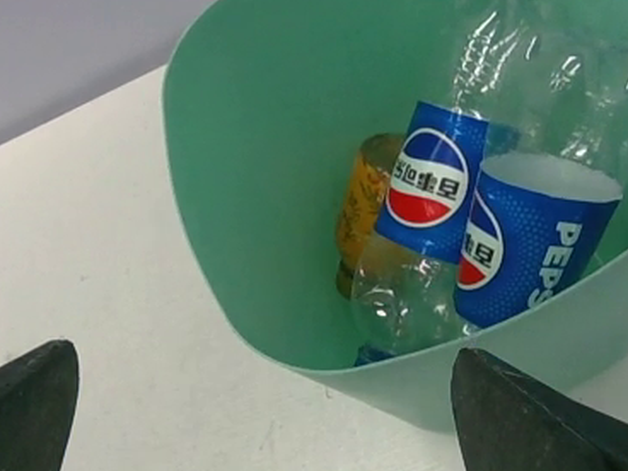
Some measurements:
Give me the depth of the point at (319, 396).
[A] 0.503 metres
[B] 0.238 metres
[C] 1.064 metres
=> A
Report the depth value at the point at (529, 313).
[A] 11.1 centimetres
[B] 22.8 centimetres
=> B
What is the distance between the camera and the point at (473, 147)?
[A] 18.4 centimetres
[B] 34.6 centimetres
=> B
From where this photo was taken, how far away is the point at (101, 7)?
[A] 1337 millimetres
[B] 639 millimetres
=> B
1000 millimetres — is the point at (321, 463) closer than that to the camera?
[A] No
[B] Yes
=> B
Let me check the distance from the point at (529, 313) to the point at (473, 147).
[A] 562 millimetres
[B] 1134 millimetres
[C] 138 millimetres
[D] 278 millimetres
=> C
